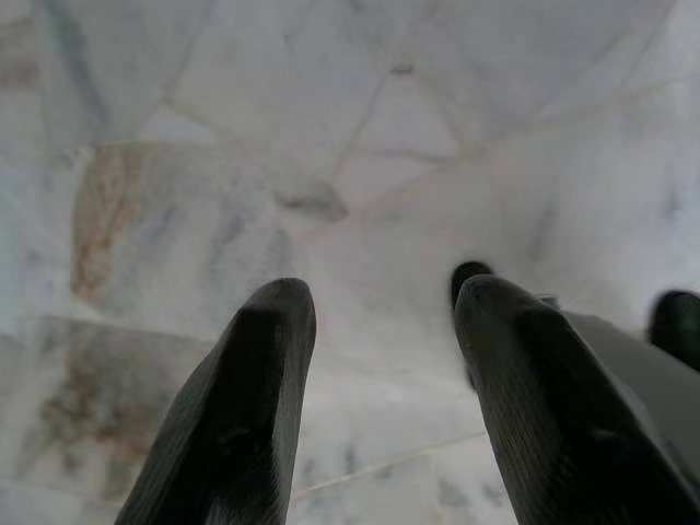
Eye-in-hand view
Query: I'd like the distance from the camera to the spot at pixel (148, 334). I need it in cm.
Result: It's roughly 78.3 centimeters from the lens.
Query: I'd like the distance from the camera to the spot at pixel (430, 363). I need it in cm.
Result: It's roughly 67.2 centimeters from the lens.
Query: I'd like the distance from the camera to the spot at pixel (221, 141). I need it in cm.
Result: It's roughly 73.7 centimeters from the lens.
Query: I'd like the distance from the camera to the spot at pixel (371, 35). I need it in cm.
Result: It's roughly 68.3 centimeters from the lens.
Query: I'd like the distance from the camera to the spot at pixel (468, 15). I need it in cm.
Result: It's roughly 65.5 centimeters from the lens.
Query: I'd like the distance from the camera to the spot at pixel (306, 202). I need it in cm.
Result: It's roughly 70.4 centimeters from the lens.
